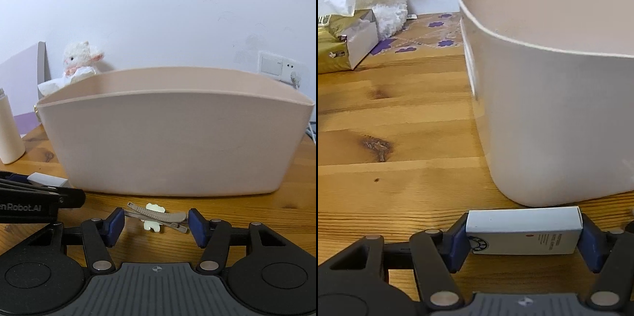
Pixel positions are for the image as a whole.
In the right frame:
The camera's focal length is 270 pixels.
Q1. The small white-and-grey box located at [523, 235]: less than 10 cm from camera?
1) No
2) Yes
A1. 1

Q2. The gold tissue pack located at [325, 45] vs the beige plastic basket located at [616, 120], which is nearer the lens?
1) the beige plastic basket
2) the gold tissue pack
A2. 1

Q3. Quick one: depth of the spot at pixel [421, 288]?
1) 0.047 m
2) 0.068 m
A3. 2

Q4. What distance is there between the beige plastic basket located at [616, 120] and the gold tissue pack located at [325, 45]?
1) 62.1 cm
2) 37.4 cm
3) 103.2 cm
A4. 2

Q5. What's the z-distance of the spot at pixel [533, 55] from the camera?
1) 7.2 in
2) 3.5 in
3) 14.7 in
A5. 2

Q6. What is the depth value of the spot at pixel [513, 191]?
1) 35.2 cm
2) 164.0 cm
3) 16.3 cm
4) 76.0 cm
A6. 3

